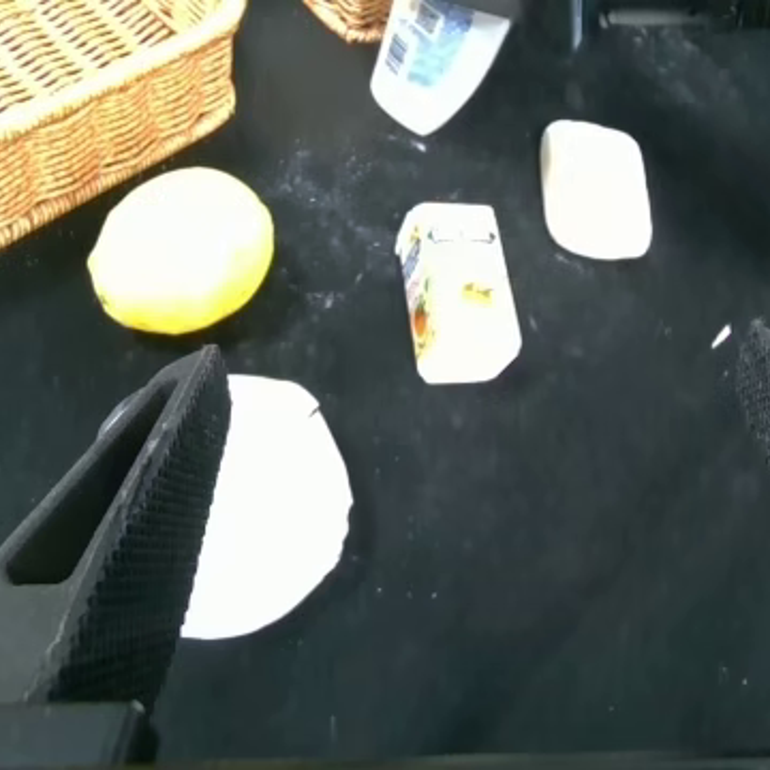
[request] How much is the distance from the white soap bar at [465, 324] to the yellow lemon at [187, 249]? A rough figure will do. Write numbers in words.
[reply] five inches
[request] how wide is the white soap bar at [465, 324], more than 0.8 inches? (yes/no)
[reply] yes
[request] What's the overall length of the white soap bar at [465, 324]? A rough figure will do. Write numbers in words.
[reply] three inches
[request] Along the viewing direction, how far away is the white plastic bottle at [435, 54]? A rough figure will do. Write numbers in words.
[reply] fourteen inches
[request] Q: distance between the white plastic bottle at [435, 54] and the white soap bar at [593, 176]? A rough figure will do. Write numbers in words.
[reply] five inches
